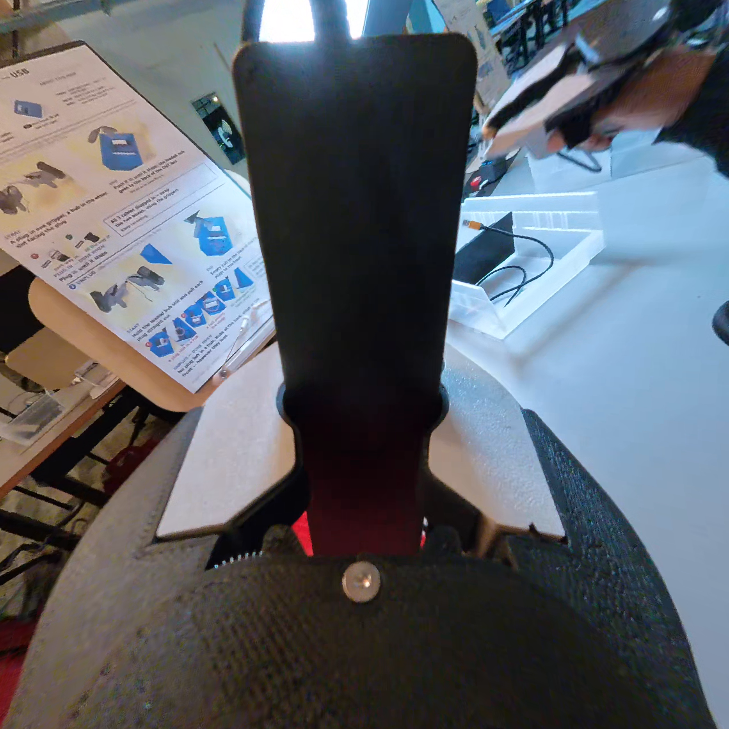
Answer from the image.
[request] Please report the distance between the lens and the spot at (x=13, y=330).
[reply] 113.0 cm
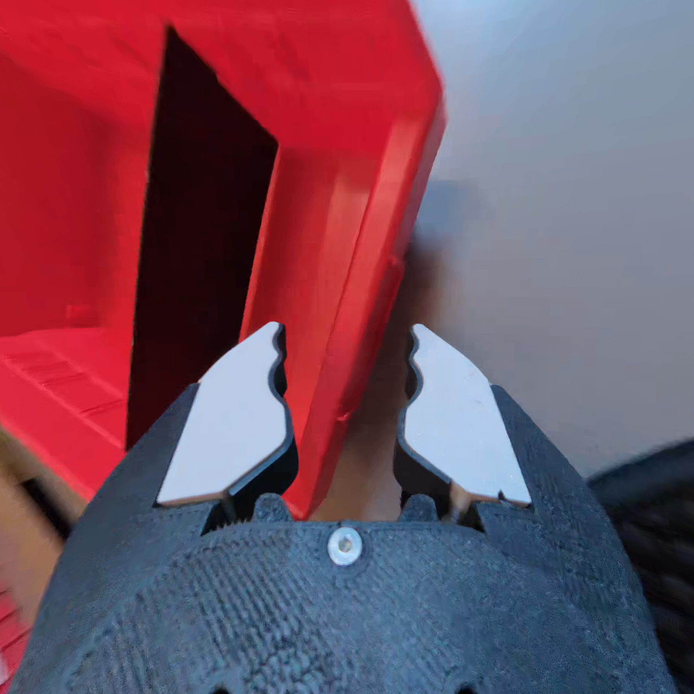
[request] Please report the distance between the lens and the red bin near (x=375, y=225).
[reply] 11.5 cm
